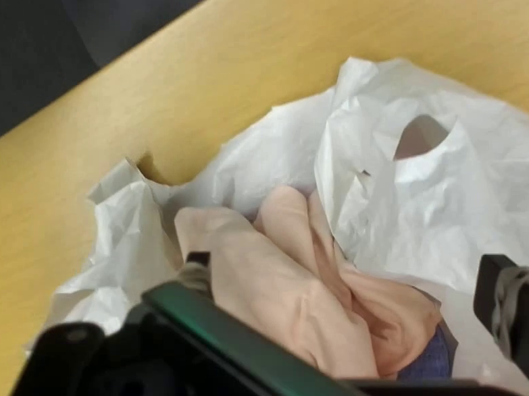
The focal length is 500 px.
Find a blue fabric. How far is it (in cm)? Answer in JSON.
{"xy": [431, 365], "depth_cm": 35.6}
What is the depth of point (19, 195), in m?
0.458
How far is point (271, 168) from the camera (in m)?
0.377
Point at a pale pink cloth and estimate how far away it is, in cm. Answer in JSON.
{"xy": [308, 297], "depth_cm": 32.4}
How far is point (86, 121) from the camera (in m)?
0.421
